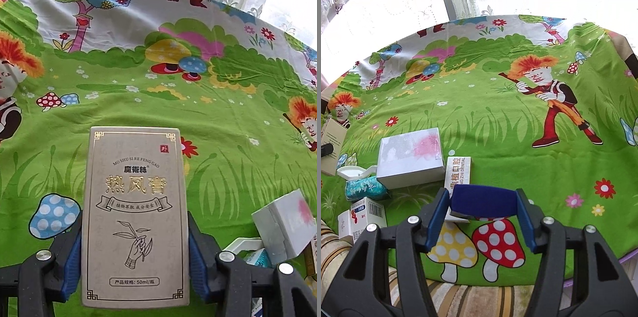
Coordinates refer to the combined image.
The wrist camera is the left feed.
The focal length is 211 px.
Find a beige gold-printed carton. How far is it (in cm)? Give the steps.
Location: (136, 214)
Edge pixels: (82, 217), (187, 217)
Apparent span = 187 - 82 = 105 px
Actual span ≈ 5.2 cm
Depth = focal length × actual span / apparent span = 211 × 5.2 / 105 = 10.4 cm
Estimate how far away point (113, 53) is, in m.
0.345
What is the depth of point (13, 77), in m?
0.249
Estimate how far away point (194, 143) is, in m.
0.272
